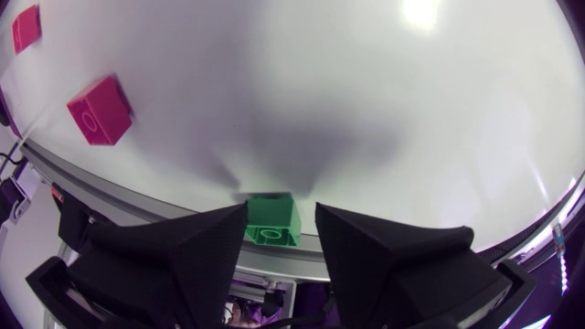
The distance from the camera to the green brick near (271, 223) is one hundred twenty-eight millimetres.
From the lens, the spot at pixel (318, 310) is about one hundred thirty-four millimetres away.
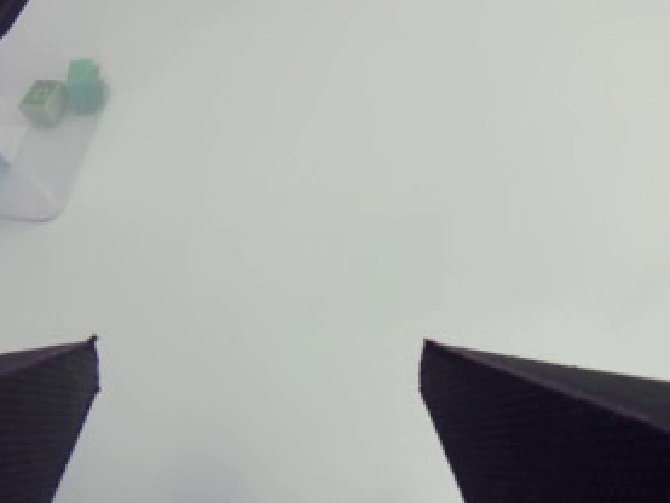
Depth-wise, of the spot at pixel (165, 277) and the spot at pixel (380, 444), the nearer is the spot at pixel (380, 444).
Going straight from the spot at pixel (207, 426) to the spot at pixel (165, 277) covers ninety-nine millimetres.
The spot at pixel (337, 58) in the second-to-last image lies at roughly sixty-six millimetres from the camera.
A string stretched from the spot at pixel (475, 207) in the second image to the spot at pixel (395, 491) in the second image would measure one hundred seventy-six millimetres.
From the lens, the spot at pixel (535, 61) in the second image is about three hundred ninety-three millimetres away.
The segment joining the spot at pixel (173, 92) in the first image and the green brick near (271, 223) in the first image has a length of ninety-five millimetres.
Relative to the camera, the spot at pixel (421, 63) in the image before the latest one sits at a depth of fifty-nine millimetres.
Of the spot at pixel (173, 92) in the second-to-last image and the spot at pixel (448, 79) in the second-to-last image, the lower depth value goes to the spot at pixel (448, 79) in the second-to-last image.
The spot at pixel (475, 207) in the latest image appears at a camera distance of three hundred thirty-seven millimetres.
